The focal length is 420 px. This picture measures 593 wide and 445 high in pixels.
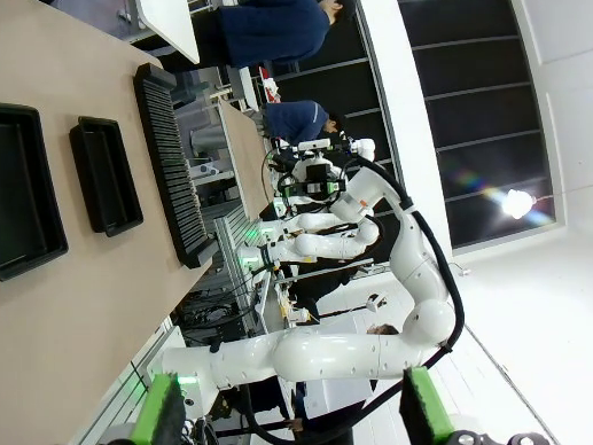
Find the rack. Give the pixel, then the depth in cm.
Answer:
(170,168), 92.6 cm

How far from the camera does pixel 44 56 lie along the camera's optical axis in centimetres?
50.6

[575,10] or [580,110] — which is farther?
[580,110]

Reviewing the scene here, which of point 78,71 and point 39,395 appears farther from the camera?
point 78,71

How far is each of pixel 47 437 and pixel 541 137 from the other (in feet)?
19.32

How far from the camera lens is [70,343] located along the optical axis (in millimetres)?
456

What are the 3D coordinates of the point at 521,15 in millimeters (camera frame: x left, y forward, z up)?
(-2918, 4390, 2748)

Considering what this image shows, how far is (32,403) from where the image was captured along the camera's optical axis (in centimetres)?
35.4

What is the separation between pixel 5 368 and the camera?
1.085ft

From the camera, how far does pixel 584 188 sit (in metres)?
4.16

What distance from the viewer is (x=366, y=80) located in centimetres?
495.2

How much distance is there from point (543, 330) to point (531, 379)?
2.161 feet

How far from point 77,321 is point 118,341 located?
0.10 meters

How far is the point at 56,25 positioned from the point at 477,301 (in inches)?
173.79

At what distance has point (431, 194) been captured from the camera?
503.8 cm

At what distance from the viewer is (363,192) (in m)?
1.06

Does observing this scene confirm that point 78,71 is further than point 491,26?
No

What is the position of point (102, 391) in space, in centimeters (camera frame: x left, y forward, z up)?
(26.9, 49.7, -23.1)
